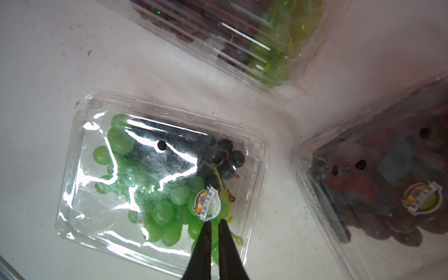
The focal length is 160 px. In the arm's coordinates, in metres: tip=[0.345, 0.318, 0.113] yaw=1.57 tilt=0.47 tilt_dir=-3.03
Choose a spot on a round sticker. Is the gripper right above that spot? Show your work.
Round sticker: pixel (206, 203)
Going straight down, the gripper lands at: (220, 203)
Offset right in the picture ≈ -0.012 m
Offset up in the picture ≈ -0.001 m
Picture right, in the arm's axes = (cos(yaw), sin(yaw)) = (cos(1.57), sin(1.57)) = (0.001, 1.000)
Picture up, in the arm's axes = (-sin(yaw), cos(yaw)) = (-1.000, 0.001)
Move = offset right × picture right + offset up × picture up = -0.012 × (0.001, 1.000) + (-0.001) × (-1.000, 0.001) = (0.001, -0.012) m
Target = tip + move = (0.345, 0.318) + (0.001, -0.012) = (0.346, 0.306) m
Distance to move = √(0.001² + (-0.012)²) = 0.012 m
Lined up (within 0.02 m)? 0.012 < 0.02, so yes
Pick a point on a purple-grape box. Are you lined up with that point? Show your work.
Purple-grape box: pixel (387, 181)
Going straight down, the gripper lands at: (220, 203)
Offset right in the picture ≈ 0.127 m
Offset up in the picture ≈ 0.021 m
Picture right, in the arm's axes = (cos(yaw), sin(yaw)) = (cos(1.57), sin(1.57)) = (0.001, 1.000)
Picture up, in the arm's axes = (-sin(yaw), cos(yaw)) = (-1.000, 0.001)
Move = offset right × picture right + offset up × picture up = 0.127 × (0.001, 1.000) + 0.021 × (-1.000, 0.001) = (-0.021, 0.127) m
Target = tip + move = (0.345, 0.318) + (-0.021, 0.127) = (0.324, 0.445) m
Distance to move = √((-0.021)² + 0.127²) = 0.129 m
Lined up (within 0.02 m)? 0.129 ≥ 0.02, so no
